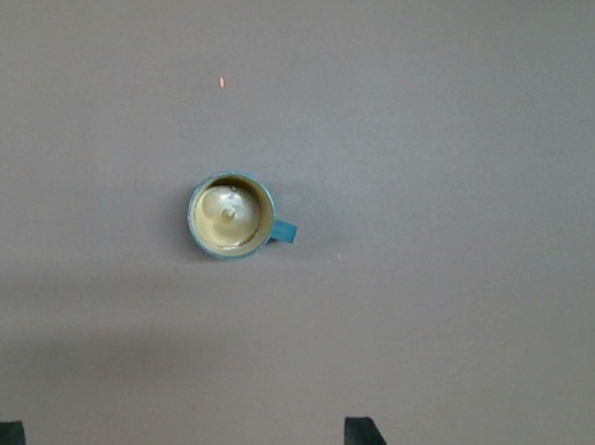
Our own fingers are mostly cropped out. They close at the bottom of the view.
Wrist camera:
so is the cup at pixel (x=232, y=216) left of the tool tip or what no
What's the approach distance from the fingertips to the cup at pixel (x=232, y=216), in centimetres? 43.9
